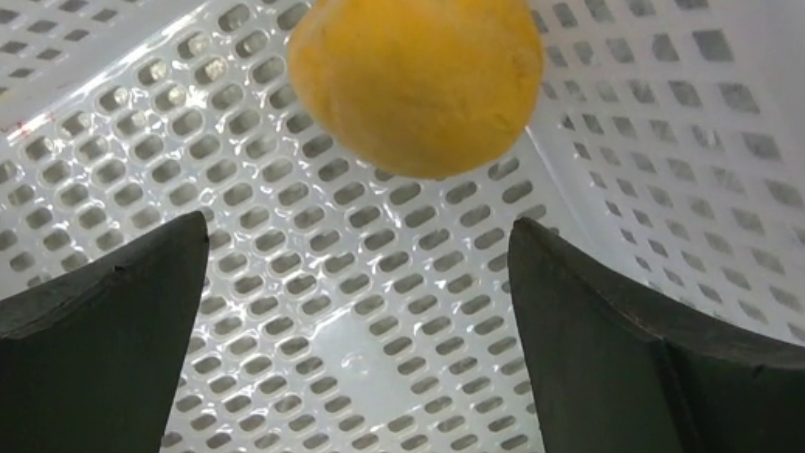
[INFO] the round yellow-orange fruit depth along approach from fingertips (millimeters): 18
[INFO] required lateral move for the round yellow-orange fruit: right
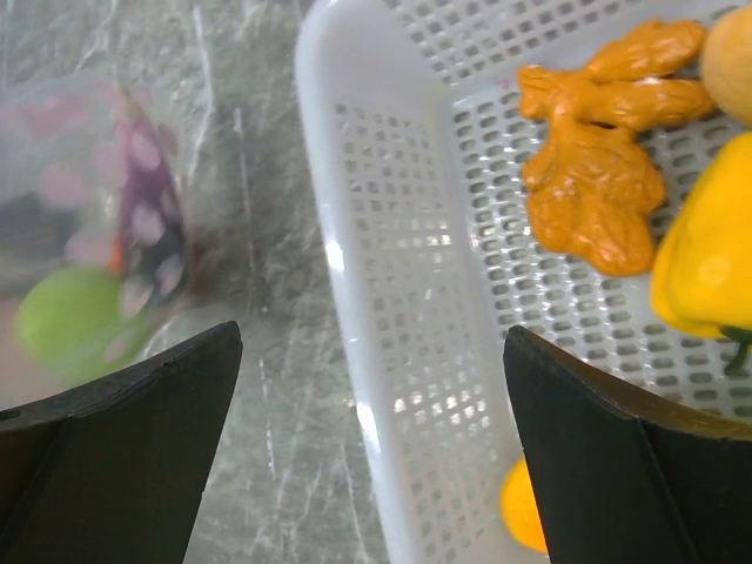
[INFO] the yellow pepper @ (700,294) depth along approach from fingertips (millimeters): 32
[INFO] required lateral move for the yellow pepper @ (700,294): right
